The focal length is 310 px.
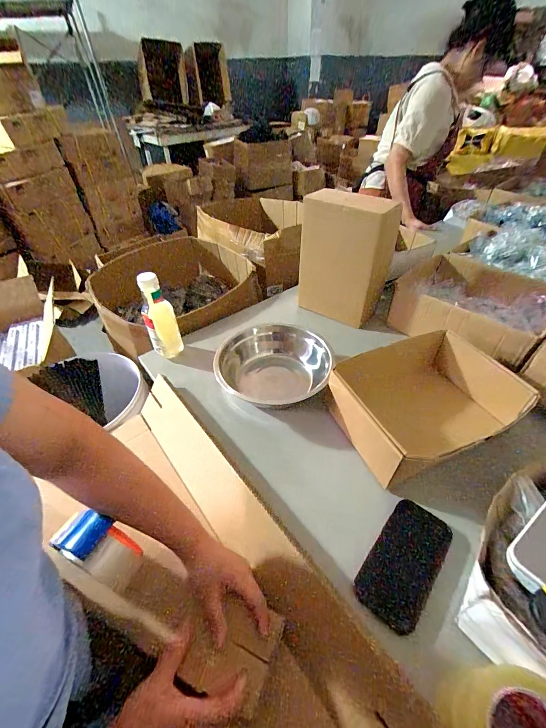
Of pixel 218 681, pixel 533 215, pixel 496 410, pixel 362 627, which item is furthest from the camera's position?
pixel 533 215

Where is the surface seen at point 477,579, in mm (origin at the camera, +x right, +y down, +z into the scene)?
(234, 246, 358)

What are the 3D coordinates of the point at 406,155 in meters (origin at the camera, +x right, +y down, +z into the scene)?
(0.585, -0.915, 1.374)

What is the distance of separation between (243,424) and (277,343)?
8.95 inches

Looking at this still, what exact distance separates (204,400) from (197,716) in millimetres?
458

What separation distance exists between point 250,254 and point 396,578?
0.994 m

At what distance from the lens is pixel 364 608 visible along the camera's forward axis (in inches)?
15.82

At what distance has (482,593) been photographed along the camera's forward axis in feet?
1.138

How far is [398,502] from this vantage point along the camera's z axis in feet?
1.619

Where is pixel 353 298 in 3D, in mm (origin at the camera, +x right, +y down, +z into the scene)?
(298, -242, 1162)

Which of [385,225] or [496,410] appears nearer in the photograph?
[496,410]

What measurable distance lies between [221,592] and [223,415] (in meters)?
0.313

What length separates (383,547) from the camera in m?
0.451

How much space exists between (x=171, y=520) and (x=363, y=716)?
304 mm

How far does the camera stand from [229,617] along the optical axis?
38.4cm

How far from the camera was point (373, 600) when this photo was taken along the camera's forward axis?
40.5 cm

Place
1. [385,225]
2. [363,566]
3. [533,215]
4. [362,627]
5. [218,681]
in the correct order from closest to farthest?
[218,681] → [362,627] → [363,566] → [385,225] → [533,215]

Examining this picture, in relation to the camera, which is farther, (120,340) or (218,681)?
(120,340)

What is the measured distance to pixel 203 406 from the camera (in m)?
0.665

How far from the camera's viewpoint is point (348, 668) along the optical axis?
368 millimetres

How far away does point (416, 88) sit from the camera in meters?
1.252

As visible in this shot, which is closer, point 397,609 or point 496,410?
point 397,609

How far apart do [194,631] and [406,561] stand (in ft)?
0.952
